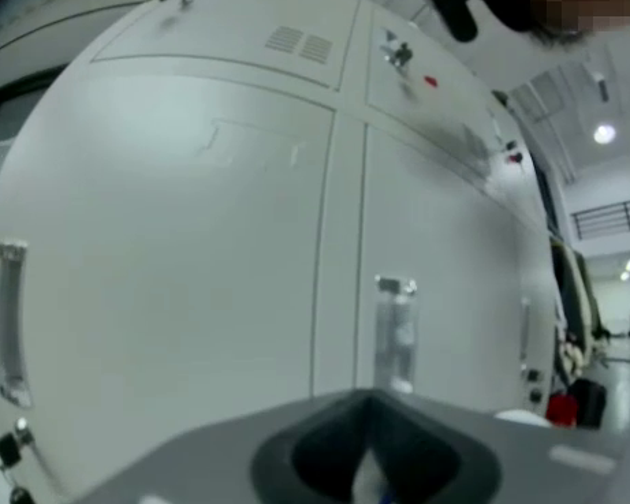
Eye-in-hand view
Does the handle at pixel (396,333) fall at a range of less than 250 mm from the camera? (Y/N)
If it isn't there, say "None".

Y

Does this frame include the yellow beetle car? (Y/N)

N

